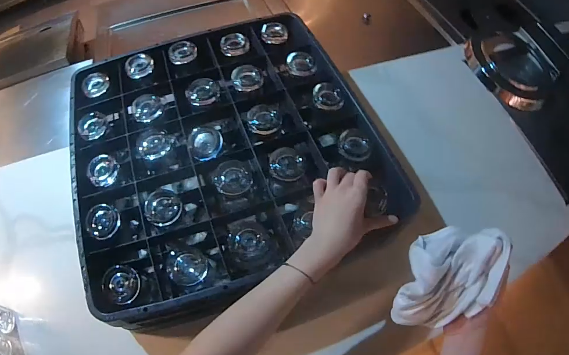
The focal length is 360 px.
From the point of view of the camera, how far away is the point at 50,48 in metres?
0.99

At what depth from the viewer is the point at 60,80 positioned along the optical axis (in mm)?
969

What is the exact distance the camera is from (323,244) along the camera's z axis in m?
0.41

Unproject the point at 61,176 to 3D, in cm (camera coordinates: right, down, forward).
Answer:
(-46.7, 1.6, 65.3)

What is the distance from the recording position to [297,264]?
1.330 feet

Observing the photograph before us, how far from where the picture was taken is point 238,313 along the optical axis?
1.186ft

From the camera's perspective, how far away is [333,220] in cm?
42.9

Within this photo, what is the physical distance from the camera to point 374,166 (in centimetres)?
56.8

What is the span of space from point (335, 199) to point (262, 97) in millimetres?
277

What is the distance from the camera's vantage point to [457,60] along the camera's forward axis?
86.7 centimetres

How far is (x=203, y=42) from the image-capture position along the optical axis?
2.166ft

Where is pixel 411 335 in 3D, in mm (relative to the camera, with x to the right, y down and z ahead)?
(216, 280, 549)

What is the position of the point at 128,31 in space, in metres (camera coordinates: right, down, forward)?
(-0.545, -0.492, 1.082)
